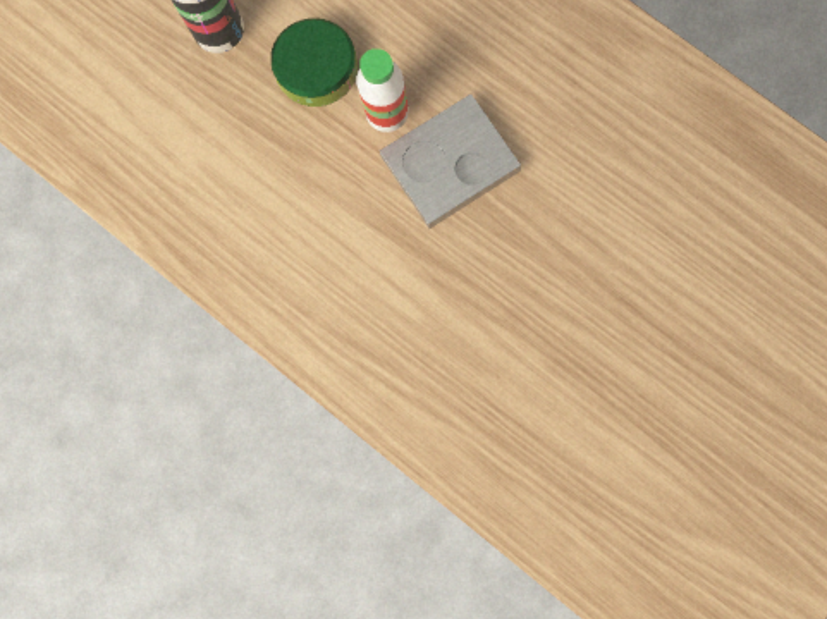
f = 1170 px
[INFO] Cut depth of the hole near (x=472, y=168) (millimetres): 9
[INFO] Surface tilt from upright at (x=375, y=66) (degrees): 90
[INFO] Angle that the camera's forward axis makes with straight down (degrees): 11
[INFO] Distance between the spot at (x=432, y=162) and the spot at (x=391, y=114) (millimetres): 64
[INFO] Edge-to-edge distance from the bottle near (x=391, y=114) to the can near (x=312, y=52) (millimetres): 22
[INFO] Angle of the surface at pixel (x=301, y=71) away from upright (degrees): 90
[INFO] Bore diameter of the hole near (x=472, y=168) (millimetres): 34
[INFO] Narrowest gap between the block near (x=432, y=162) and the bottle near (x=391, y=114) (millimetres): 16
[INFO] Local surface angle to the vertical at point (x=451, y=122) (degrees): 90
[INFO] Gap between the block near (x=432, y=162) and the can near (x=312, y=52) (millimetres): 74
